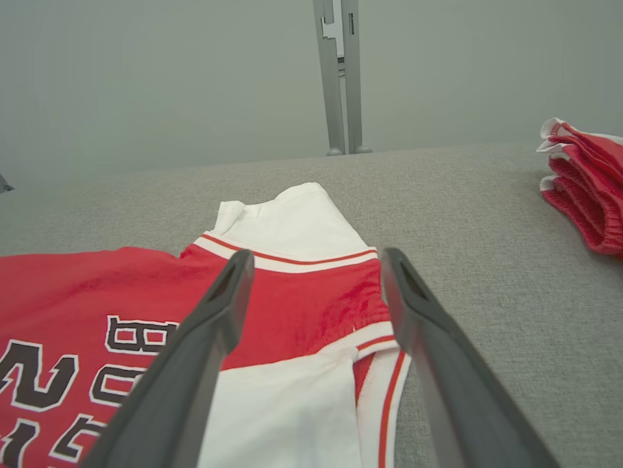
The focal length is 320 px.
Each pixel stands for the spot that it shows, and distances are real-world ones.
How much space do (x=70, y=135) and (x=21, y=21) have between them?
0.26 m

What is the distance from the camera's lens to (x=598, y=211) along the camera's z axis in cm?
24.2

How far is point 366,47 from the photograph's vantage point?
615 mm

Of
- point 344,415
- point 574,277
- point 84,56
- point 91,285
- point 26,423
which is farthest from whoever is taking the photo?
point 84,56

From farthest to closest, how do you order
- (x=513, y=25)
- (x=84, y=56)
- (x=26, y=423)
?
(x=84, y=56) → (x=513, y=25) → (x=26, y=423)

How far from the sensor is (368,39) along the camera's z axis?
1.987 feet

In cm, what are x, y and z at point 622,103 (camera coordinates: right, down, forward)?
(61.3, -25.8, 61.4)

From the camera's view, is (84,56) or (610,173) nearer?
(610,173)

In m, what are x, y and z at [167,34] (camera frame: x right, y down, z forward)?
(-0.291, -0.403, 0.631)

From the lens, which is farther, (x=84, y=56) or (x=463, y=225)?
(x=84, y=56)

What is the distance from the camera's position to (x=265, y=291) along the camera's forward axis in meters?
0.24

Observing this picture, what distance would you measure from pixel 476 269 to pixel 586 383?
9.2 centimetres

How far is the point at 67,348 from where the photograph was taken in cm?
22.9

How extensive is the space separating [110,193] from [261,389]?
0.38m

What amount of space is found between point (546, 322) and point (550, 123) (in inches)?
7.73

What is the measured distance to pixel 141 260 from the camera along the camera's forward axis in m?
0.27

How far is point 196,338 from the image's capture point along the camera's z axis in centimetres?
7.3

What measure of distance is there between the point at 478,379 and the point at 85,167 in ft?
3.43

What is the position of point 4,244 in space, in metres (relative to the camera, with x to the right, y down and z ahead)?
(-0.366, 0.012, 0.364)

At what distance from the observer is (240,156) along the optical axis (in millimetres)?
787

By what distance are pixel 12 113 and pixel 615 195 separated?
115.3 centimetres

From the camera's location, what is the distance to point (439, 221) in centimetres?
28.8

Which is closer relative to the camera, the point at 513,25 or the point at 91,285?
the point at 91,285
